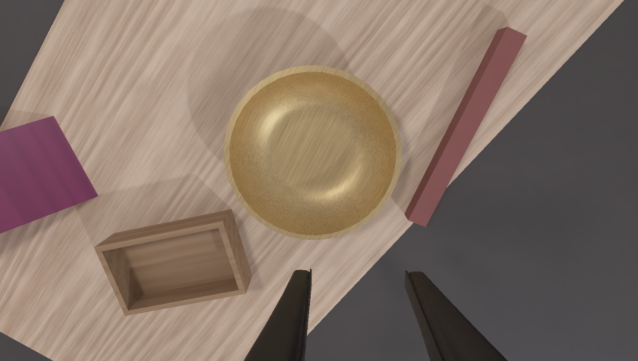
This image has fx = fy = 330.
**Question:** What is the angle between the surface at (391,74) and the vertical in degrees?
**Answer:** 90

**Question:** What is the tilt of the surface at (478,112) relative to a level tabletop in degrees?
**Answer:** 0

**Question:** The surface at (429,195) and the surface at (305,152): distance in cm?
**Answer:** 7.7

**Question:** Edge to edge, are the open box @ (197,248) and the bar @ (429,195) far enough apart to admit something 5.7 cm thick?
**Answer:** yes

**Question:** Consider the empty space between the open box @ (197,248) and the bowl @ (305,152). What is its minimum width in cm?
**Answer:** 1.8

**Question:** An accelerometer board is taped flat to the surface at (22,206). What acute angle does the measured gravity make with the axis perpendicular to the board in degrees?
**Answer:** 24

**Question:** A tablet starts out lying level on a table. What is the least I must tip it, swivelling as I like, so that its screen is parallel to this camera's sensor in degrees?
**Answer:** 16

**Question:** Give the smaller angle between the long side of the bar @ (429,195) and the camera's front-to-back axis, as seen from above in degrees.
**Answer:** 20

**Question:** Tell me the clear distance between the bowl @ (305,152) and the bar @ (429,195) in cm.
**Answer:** 2.5

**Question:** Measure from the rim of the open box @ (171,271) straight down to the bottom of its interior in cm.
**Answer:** 1.6

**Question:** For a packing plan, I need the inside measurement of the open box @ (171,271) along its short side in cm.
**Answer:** 4.2

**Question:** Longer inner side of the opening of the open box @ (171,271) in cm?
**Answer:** 7.3

